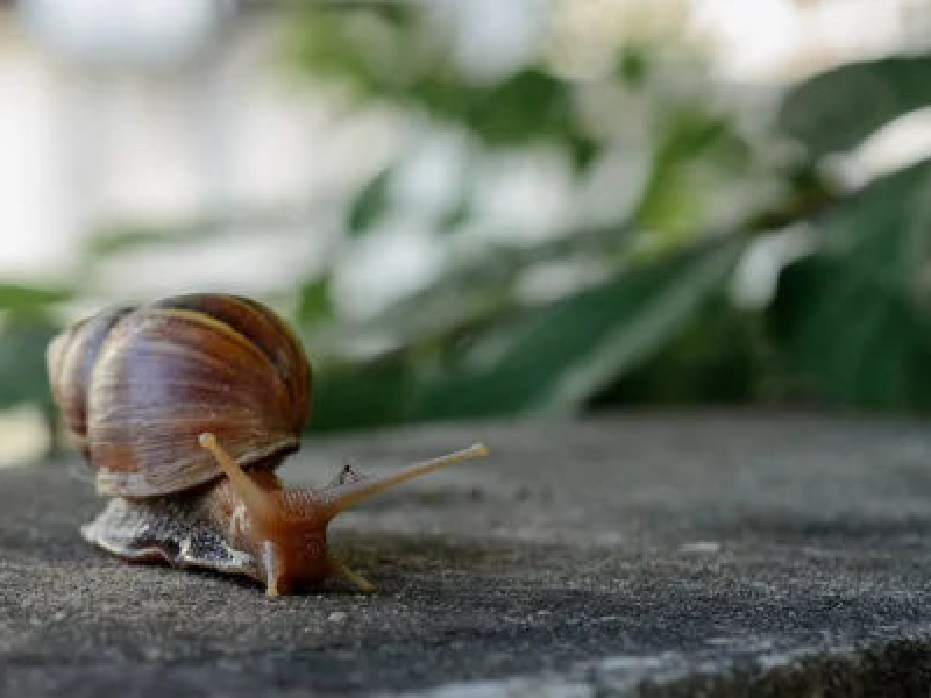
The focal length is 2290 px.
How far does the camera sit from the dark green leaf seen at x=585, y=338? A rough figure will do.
It's roughly 58cm from the lens.
